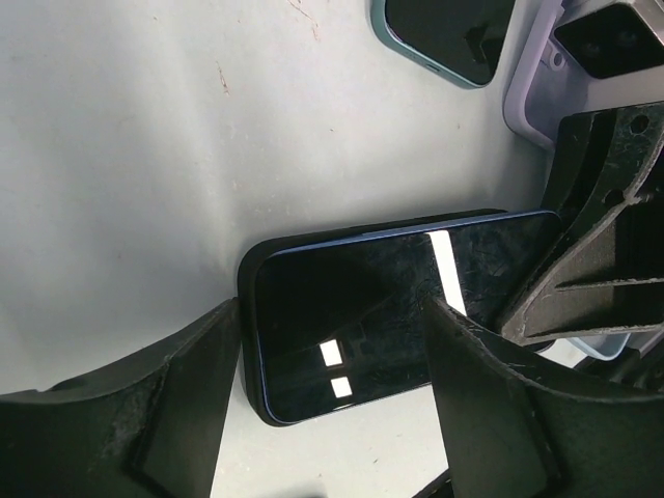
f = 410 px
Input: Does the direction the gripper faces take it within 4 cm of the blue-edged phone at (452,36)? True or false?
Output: False.
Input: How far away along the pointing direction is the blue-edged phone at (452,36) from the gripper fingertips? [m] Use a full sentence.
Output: Measured along the approach axis, the fingertips are short of the blue-edged phone at (452,36) by 0.102 m.
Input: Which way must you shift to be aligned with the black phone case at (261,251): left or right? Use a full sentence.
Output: To bring the tool in line with the black phone case at (261,251), nudge it left.
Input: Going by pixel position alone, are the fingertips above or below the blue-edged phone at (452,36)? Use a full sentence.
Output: The fingertips appear below the blue-edged phone at (452,36) in the picture.
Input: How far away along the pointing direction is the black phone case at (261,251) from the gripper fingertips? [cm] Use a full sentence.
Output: The forward distance from the fingertips along the gripper's pointing direction to the black phone case at (261,251) is 1.2 cm.
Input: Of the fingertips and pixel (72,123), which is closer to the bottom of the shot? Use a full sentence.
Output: The fingertips are closer to the bottom edge than pixel (72,123).
